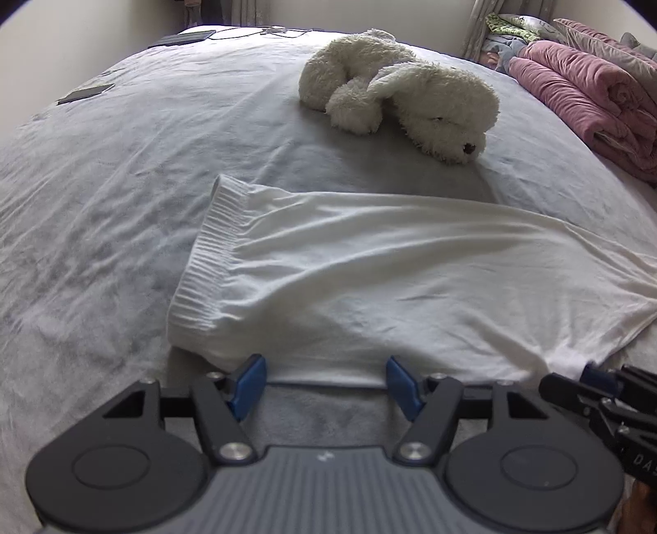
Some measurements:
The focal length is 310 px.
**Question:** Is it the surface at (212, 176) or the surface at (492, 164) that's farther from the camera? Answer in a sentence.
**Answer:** Between the surface at (492, 164) and the surface at (212, 176), the one that lies farther from the camera is the surface at (492, 164).

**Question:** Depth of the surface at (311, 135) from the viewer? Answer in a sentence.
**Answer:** The z-distance from the camera to the surface at (311, 135) is 30.7 centimeters.

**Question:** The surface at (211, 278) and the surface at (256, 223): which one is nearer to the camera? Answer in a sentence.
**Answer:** Between the surface at (256, 223) and the surface at (211, 278), the nearer to the camera turns out to be the surface at (211, 278).

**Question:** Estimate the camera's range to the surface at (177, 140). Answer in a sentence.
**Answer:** From the viewpoint of this photo, the surface at (177, 140) is 29.0 centimeters away.

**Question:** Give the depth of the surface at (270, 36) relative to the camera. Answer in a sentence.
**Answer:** Along the camera's viewing axis, the surface at (270, 36) is 81.3 centimeters out.

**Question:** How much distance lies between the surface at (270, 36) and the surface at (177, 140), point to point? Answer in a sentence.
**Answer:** The Euclidean distance from the surface at (270, 36) to the surface at (177, 140) measures 90.7 centimeters.

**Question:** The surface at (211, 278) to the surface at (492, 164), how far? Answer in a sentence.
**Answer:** The straight-line distance between the surface at (211, 278) and the surface at (492, 164) is 36.9 centimeters.

